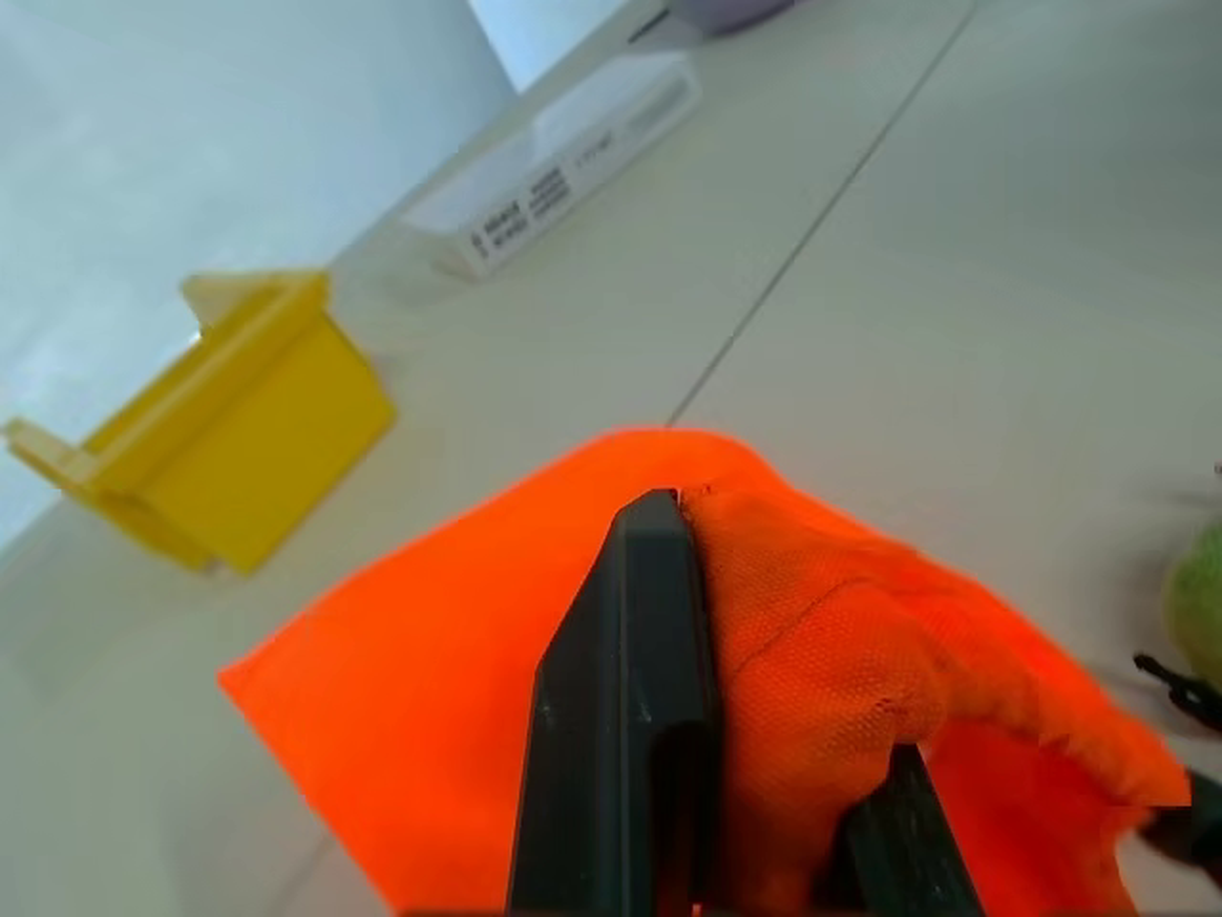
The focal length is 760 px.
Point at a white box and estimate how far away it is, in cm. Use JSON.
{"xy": [485, 214], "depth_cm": 41.8}
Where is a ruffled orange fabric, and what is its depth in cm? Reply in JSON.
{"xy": [990, 707], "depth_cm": 7.3}
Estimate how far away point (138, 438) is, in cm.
28.6
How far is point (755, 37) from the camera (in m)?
0.521
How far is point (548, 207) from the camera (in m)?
0.437
